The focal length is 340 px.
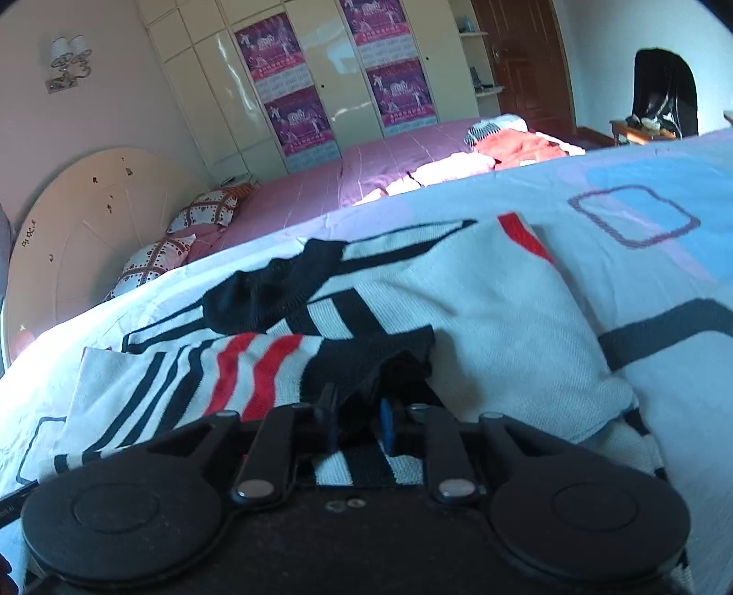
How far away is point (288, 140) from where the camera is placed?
2229 mm

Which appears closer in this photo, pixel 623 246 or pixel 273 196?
pixel 623 246

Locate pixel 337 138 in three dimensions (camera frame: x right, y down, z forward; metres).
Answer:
(-0.158, -1.243, 2.256)

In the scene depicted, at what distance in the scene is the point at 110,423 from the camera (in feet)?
0.768

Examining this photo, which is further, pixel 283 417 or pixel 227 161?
pixel 227 161

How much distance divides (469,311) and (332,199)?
1.218 meters

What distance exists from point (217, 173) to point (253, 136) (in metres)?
0.402

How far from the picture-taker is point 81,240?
1.053m

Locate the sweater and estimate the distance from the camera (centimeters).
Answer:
(481, 321), 19.0 centimeters

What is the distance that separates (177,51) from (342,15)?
3.942ft

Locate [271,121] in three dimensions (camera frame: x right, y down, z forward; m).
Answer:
(-0.629, -1.351, 2.129)

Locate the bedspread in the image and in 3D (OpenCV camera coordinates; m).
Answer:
(642,192), at (0.300, -0.127, 0.258)

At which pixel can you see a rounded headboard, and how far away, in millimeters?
(92, 220), 1119 millimeters

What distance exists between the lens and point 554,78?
224.4cm

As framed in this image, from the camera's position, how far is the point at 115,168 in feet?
4.206

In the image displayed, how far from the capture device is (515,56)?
2.154m

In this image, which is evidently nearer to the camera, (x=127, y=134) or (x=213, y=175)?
(x=127, y=134)

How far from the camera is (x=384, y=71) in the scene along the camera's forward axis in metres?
1.953

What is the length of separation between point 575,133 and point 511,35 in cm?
110.0

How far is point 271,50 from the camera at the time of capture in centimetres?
178.9
